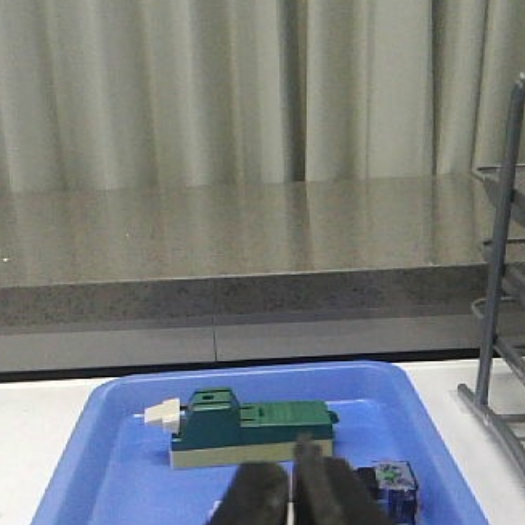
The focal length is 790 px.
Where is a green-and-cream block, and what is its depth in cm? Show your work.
Location: (251, 429)
Edge pixels: (173, 431), (336, 417)
Apparent span = sqrt((336 - 173)**2 + (431 - 417)**2) = 164 px
Physical span ~ 12.0 cm
Depth = focal length * physical span / apparent span = 790 * 12.0 / 164 = 57.8 cm
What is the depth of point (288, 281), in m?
0.747
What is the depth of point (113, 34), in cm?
126.2
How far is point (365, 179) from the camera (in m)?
1.333
